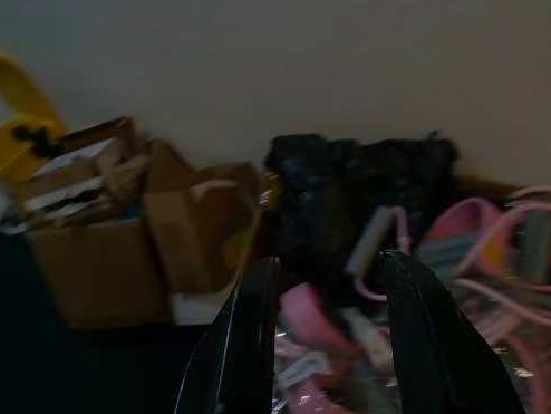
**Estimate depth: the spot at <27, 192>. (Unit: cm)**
Around 93.6 cm.

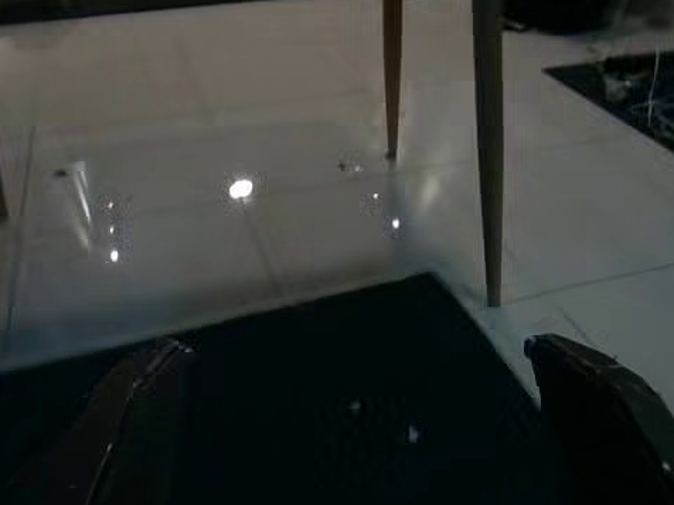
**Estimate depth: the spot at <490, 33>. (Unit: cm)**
Around 92.7 cm.

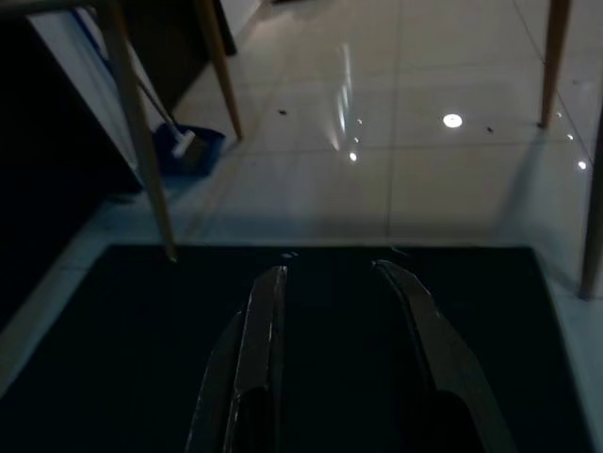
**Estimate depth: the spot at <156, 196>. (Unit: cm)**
Around 97.7 cm.

